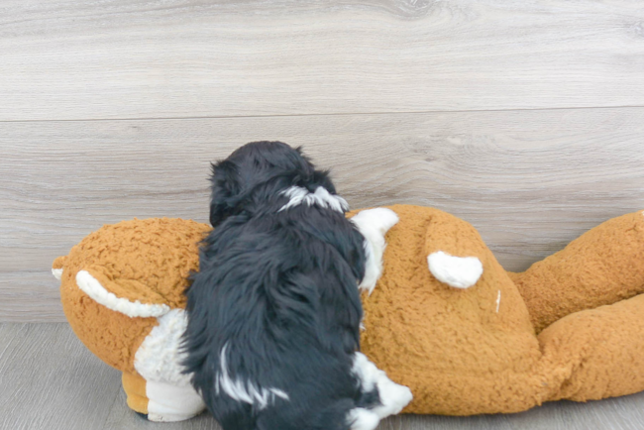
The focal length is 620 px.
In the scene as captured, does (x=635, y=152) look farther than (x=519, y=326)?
Yes

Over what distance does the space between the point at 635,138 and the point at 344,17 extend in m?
0.44

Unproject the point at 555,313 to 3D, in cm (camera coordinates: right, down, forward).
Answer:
(31, 13, 85)

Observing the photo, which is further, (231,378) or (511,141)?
(511,141)

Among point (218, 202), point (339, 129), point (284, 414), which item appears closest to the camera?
point (284, 414)

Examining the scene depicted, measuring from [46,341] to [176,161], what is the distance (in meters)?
0.36

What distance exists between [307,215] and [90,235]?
0.27 metres

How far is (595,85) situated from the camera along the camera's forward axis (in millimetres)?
885

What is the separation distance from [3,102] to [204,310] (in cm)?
50

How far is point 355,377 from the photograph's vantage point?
25.1 inches

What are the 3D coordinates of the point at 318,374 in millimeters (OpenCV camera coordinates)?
(-4, 155, 602)

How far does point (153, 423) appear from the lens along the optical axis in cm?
76

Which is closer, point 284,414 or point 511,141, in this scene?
point 284,414

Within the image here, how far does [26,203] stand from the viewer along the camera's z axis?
36.5 inches

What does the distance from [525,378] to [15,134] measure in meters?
0.77

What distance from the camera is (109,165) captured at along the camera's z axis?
2.96ft

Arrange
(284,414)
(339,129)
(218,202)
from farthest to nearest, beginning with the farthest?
(339,129) → (218,202) → (284,414)

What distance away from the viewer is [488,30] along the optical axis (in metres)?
0.86

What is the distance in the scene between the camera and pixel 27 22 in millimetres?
849

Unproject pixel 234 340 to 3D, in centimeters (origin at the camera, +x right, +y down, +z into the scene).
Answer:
(-9, 12, 60)

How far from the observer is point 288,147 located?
2.36 feet

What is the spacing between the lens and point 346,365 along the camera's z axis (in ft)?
2.05

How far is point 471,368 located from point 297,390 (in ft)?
0.76
